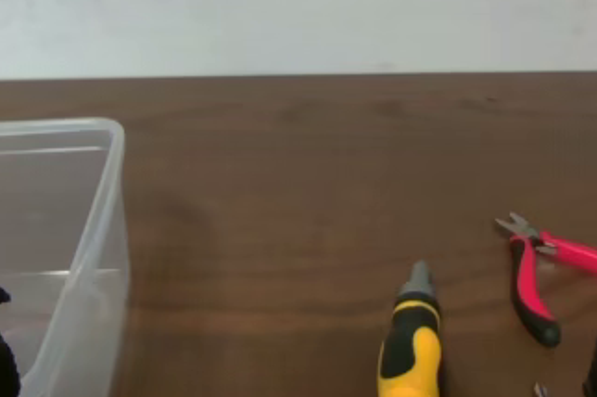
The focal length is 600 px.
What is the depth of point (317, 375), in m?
0.298
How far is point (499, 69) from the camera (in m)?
0.615
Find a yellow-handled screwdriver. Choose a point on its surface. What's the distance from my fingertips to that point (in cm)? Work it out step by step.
Where the fingertips would meet: pixel (295, 376), depth ~ 9.5 cm
Yellow-handled screwdriver: pixel (410, 349), depth ~ 27.3 cm
Forward = object depth - fingertip depth = 27.3 - 9.5 = 17.8 cm
Right of the fingertips ~ 5.2 cm
Down from the fingertips ~ 5.4 cm
Straight-line distance = sqrt(forward**2 + right**2 + down**2) = sqrt(17.8**2 + 5.2**2 + 5.4**2) = 19.3 cm
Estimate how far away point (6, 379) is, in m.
0.093
